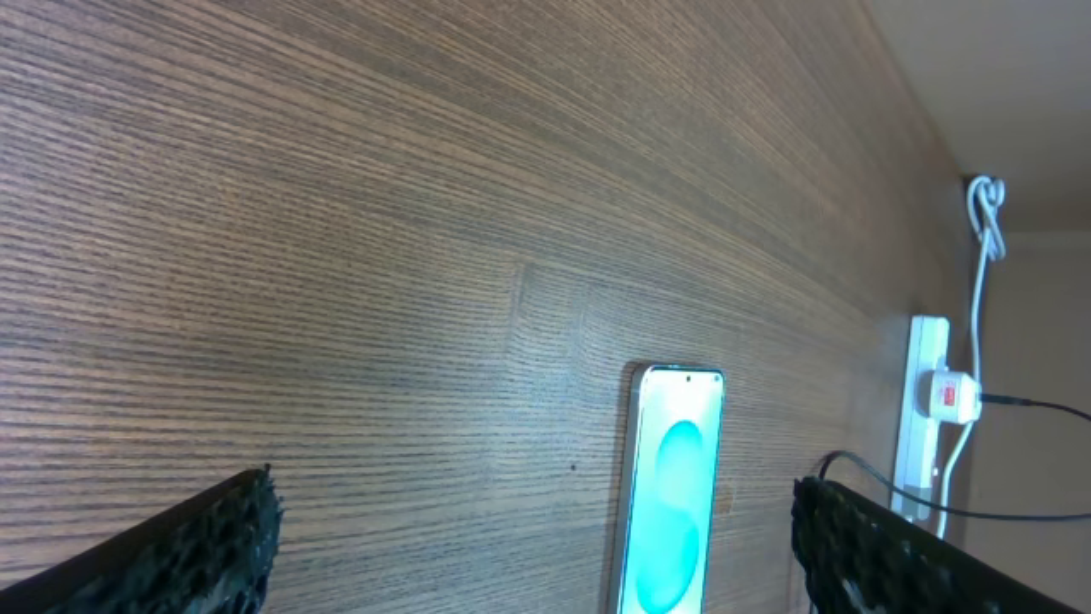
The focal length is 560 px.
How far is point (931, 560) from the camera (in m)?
0.07
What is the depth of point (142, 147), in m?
0.13
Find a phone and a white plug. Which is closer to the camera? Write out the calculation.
Phone: pixel (679, 393), depth ≈ 26.6 cm
White plug: pixel (957, 389), depth ≈ 51.8 cm
Comparison: 26.6 < 51.8
Answer: phone
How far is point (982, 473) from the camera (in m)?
0.83
